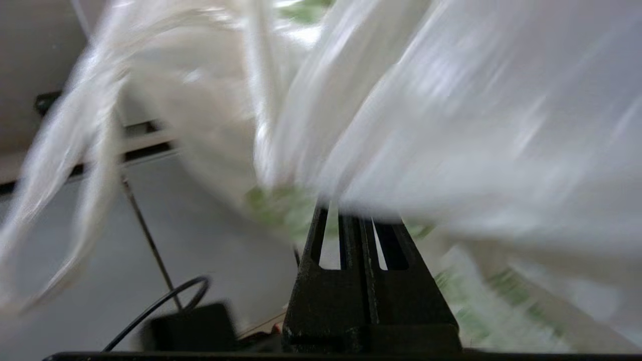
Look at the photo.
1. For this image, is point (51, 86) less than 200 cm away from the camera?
yes
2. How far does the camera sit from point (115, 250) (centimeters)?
approx. 74.8 cm
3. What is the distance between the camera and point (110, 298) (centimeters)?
approx. 76.5 cm
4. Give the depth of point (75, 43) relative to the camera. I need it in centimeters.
approx. 100.1 cm
